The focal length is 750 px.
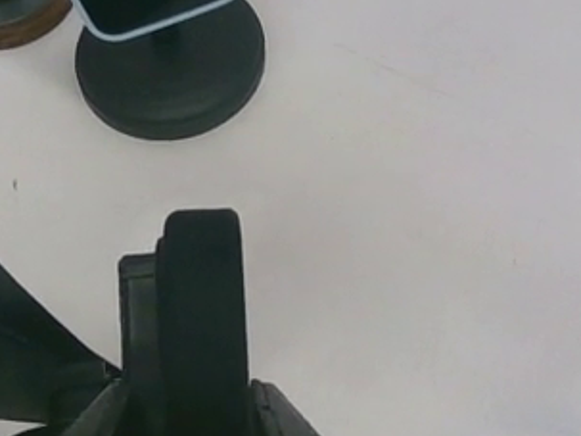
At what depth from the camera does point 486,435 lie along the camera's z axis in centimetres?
35.6

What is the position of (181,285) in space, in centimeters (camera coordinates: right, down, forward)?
(-1.9, 1.2, 12.7)

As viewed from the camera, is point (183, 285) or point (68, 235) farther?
point (68, 235)

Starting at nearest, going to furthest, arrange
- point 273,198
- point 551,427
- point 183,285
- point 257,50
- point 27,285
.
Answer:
point 183,285 < point 551,427 < point 27,285 < point 273,198 < point 257,50

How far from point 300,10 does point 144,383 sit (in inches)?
14.61

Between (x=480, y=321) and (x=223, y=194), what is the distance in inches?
5.90

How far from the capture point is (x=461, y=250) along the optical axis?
401mm

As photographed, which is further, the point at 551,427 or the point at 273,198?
the point at 273,198

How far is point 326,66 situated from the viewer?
45.6 centimetres

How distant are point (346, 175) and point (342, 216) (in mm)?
25

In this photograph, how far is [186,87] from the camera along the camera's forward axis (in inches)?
16.90

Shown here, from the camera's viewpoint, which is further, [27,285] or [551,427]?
[27,285]

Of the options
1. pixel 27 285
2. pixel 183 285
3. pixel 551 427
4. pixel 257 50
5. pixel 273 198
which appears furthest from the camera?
pixel 257 50

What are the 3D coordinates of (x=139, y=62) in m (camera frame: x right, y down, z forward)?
(-0.088, -0.089, 0.436)

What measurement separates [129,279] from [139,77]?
298 millimetres

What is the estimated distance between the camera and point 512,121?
0.439 meters

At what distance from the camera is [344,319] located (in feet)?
1.254

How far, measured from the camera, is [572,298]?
38.9 centimetres

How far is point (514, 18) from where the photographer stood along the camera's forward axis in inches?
18.62

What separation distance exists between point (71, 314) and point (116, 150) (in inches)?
3.99

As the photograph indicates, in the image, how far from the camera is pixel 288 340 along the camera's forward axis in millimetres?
376

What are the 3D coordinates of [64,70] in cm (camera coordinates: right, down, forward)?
(-13.8, -8.9, 45.4)

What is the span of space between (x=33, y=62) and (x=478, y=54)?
26.4 centimetres
